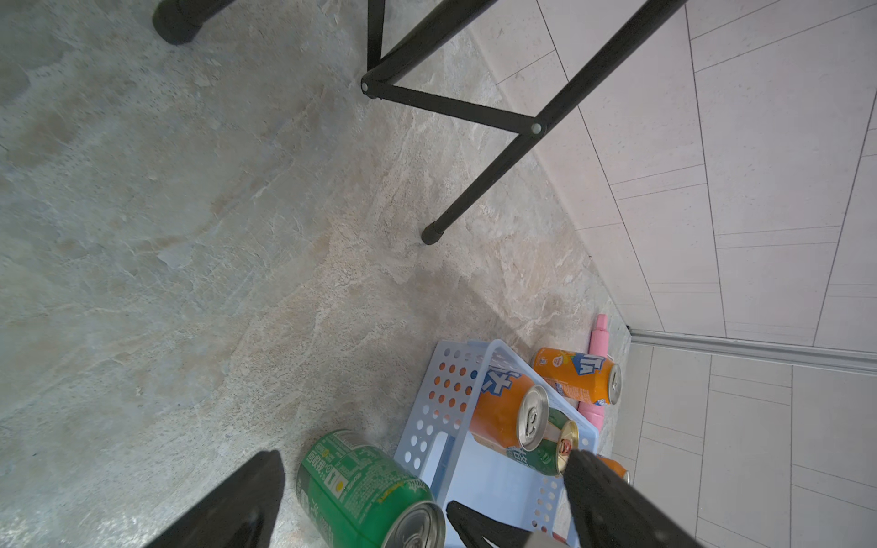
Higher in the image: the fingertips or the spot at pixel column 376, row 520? the fingertips
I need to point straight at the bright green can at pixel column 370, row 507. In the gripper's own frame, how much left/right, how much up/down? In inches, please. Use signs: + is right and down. [-1.3, 4.1]
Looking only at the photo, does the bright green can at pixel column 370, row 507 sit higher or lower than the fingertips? lower
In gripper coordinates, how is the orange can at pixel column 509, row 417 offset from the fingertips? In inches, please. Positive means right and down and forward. [2.8, 4.7, 4.8]
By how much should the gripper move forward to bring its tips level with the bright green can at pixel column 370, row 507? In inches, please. 1.8
